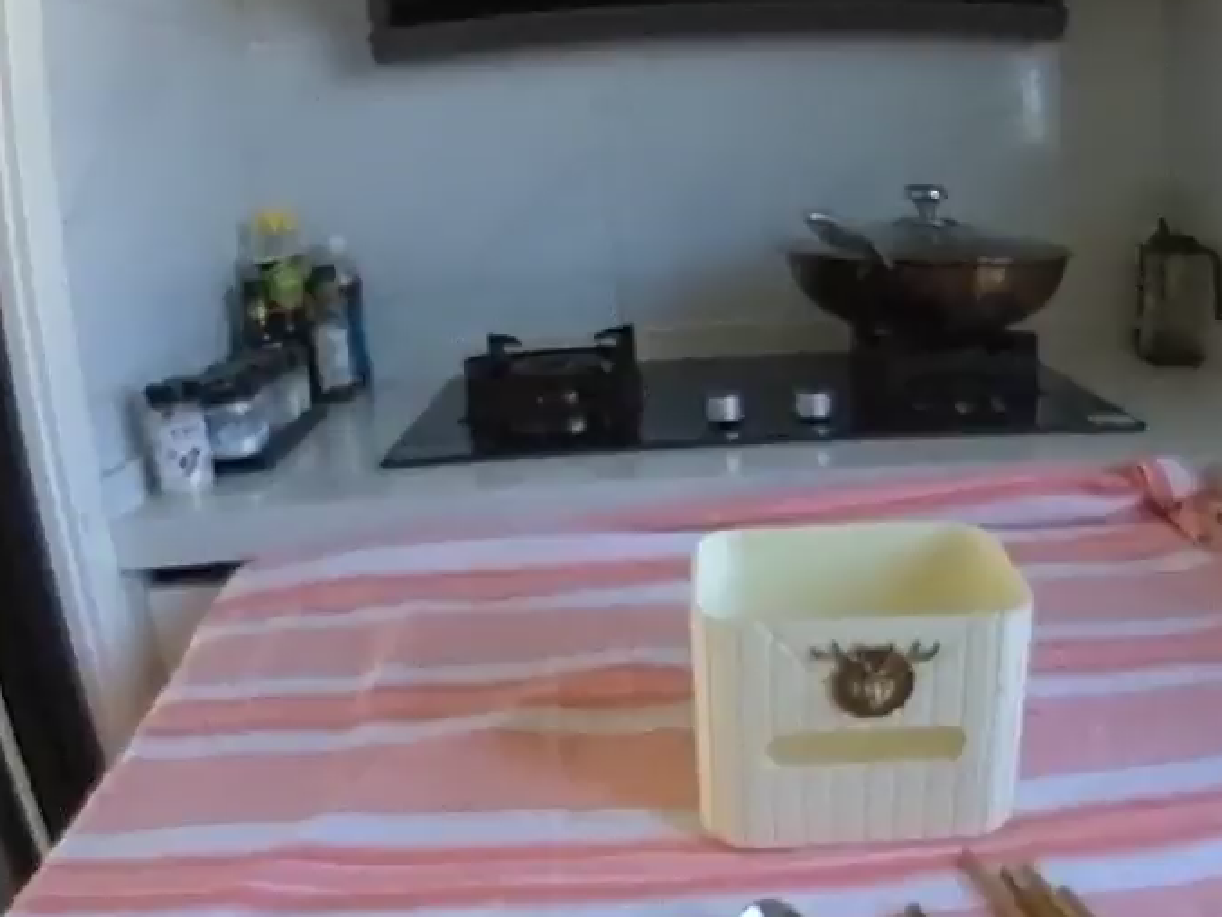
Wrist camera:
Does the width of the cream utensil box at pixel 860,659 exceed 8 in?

no

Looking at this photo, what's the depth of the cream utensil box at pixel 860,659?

19.5 in from the camera.

